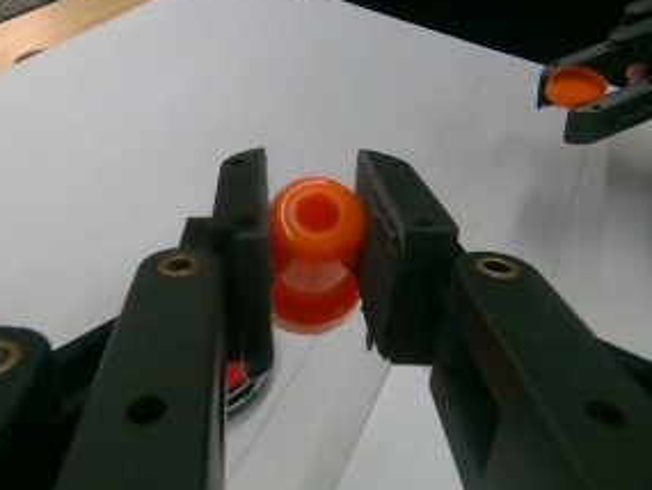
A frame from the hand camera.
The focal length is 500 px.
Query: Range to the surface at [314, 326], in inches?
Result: Its depth is about 4.0 in.
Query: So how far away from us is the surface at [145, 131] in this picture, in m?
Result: It's roughly 0.313 m from the lens.
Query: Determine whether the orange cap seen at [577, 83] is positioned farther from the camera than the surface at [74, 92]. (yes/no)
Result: No
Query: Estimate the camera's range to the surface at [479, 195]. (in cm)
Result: Roughly 32.4 cm from the viewpoint.
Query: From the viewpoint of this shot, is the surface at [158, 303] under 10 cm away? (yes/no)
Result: Yes
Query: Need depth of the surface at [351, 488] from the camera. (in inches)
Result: Close to 7.5 in.
